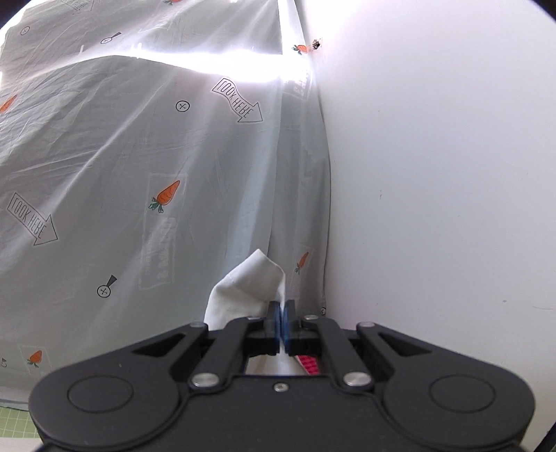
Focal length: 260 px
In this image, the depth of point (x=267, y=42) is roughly 509 mm.
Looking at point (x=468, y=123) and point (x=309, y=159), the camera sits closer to point (x=468, y=123).
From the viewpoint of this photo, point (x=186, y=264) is 476 mm away.
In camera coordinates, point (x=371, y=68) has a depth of 438 mm.
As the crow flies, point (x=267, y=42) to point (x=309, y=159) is 333 mm.
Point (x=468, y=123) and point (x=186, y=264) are 557 mm apart.
